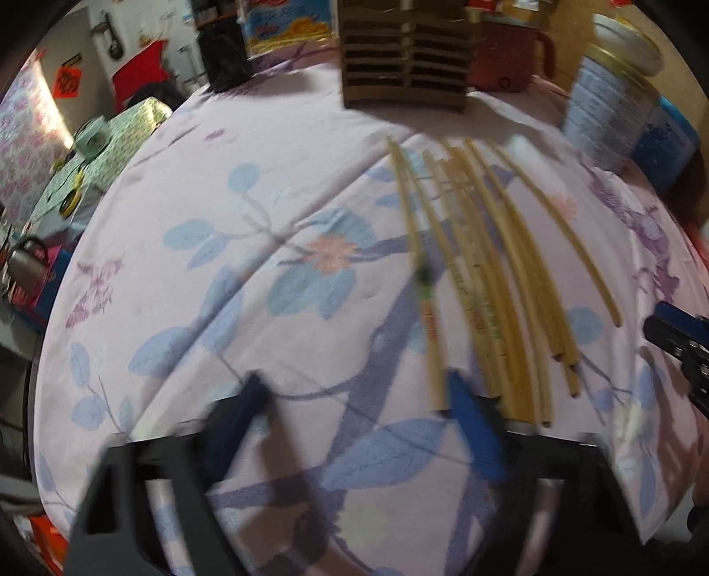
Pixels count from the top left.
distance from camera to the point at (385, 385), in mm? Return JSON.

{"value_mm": 118}

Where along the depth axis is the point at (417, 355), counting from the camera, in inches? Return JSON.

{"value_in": 4.9}

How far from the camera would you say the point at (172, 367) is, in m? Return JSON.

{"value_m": 0.119}

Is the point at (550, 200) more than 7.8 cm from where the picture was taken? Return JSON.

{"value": true}

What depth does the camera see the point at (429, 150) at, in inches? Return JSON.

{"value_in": 7.8}

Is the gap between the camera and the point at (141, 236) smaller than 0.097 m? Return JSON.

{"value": false}

